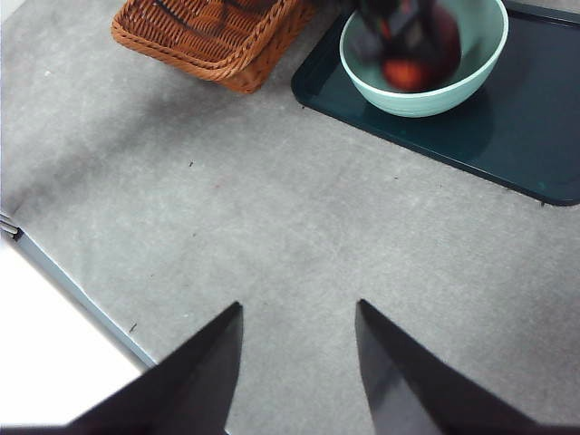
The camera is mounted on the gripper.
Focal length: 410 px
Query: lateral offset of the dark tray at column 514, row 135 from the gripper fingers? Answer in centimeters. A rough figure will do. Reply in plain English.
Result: Laterally, the dark tray at column 514, row 135 lies away from the gripper tips by 16 cm to the right.
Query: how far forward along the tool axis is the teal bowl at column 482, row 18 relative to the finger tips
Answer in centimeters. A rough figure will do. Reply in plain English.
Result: Depth-wise, along the approach, the teal bowl at column 482, row 18 lies in front of the fingers by 24 cm.
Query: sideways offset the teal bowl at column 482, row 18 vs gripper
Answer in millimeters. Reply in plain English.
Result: For the fingers to line up with the teal bowl at column 482, row 18, the hand should shift 139 mm to the right.
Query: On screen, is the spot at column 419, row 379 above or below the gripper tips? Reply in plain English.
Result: In the image, the spot at column 419, row 379 is below the gripper tips.
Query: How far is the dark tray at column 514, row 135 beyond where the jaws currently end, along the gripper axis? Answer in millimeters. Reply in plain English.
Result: Measured along the approach axis, the fingertips are short of the dark tray at column 514, row 135 by 206 mm.
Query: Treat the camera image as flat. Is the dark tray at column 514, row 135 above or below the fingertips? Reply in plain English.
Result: In the camera image, the dark tray at column 514, row 135 is above the fingertips.
